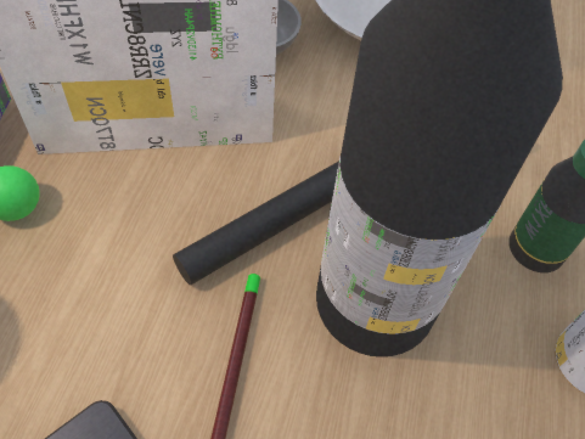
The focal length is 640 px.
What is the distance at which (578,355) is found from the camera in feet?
1.345

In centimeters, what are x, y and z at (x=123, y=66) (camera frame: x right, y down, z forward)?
(-11.7, -10.7, 44.9)

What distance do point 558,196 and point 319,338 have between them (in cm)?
18.8

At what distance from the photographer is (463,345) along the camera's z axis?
0.446m

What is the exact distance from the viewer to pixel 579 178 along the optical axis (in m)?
0.403

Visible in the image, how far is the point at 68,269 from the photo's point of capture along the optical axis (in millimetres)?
464

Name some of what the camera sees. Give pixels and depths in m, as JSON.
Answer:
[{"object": "pen", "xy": [231, 380], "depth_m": 0.417}]

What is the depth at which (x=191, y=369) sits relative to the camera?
429 millimetres

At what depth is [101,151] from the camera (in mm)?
523

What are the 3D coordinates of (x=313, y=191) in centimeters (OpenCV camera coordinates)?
(1.6, -2.1, 48.1)

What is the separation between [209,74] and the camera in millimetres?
464

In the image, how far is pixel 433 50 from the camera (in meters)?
0.234
